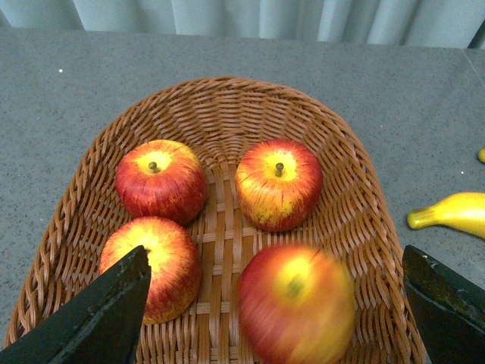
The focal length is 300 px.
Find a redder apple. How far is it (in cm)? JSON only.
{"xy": [295, 291], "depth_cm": 16.4}
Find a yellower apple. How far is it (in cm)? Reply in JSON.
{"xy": [278, 181], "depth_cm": 22.5}
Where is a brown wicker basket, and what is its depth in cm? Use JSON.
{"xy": [221, 115], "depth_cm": 32.3}
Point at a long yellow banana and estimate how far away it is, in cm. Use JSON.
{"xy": [460, 211], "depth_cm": 26.6}
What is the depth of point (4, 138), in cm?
35.9
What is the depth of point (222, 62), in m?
0.451
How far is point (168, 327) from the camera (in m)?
0.223
